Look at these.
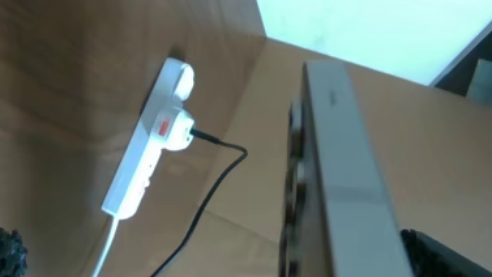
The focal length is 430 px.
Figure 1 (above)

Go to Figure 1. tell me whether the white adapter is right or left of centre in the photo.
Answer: Left.
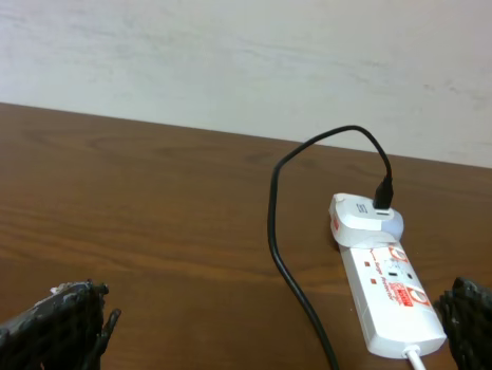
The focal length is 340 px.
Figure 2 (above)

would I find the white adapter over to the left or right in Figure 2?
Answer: Right.
